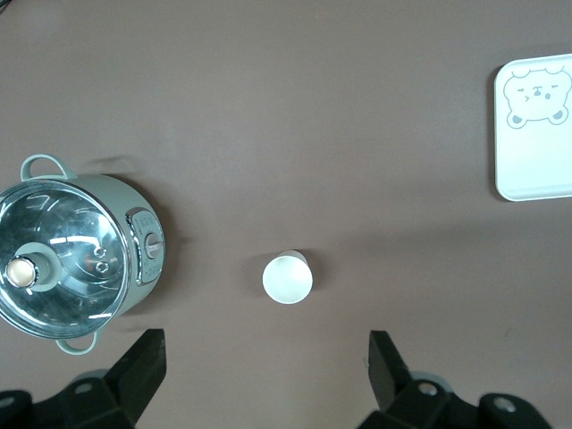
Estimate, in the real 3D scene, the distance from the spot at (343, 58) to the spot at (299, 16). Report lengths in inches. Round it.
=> ~4 inches
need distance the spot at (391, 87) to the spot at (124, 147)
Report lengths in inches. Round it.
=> ~18 inches
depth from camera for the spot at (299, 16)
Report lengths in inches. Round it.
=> ~22 inches
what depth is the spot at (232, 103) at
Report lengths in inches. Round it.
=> ~23 inches
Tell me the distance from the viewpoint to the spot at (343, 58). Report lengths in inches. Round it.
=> ~22 inches
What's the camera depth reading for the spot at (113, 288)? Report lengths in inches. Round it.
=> ~22 inches
